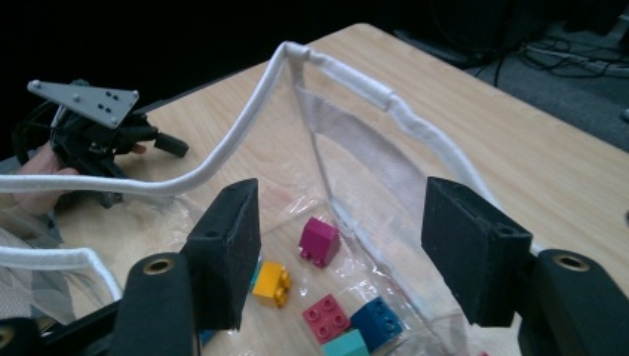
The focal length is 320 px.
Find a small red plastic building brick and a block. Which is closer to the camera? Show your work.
Small red plastic building brick: pixel (319, 242), depth ≈ 30.8 cm
Block: pixel (327, 319), depth ≈ 27.2 cm
Comparison: 27.2 < 30.8
Answer: block
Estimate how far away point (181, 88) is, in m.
1.102
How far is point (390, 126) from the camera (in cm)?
44.5
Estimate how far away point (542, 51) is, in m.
1.636
